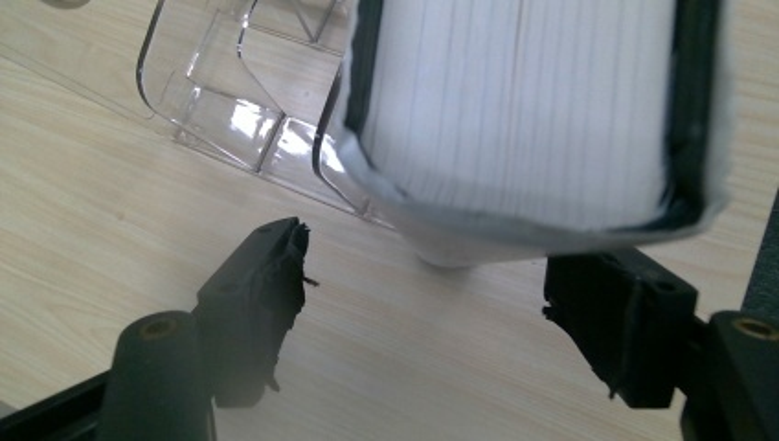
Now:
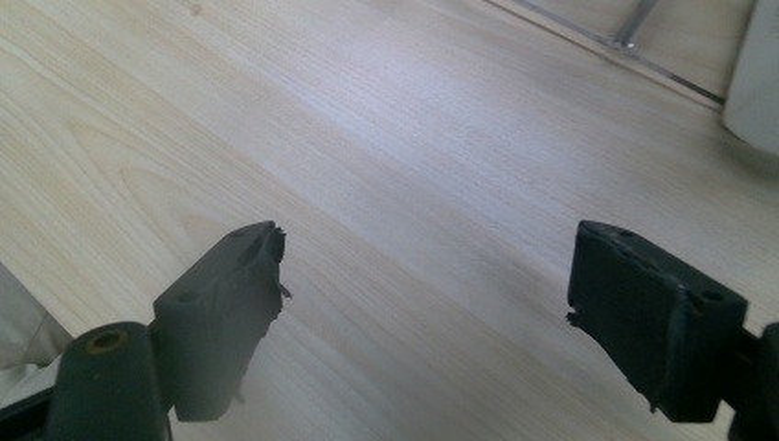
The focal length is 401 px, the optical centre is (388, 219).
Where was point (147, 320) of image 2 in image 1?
hidden
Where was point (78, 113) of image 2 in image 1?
[51, 297]
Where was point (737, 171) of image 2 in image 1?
[432, 272]
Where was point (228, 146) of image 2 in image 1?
[161, 303]
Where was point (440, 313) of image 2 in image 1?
[301, 378]
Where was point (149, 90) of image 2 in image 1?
[100, 274]
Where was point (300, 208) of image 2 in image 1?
hidden
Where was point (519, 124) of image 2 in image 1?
[324, 263]
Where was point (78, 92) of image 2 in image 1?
[48, 283]
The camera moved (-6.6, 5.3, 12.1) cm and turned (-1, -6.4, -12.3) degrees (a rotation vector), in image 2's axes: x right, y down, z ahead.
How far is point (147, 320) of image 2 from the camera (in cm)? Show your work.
In image 1: hidden, so can't triangulate
Depth: about 16.9 cm
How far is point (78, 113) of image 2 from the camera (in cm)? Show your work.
In image 1: (51, 297)
Lens distortion: small
Corrected for the turn = (51, 297) rotated by (1, 6.4, 12.3) degrees = (114, 221)
Parallax in y = 221 - 113 = 108 px
Pixels from centre = 221 - 219 = 2 px
Depth = (focal length * move down - pixels from centre * move ahead) / parallax = (401 * 5.3 - 2 * 12.1) / 108 = (2125.3 - 24.2) / 108 = 2101.1 / 108 = 19.5 cm
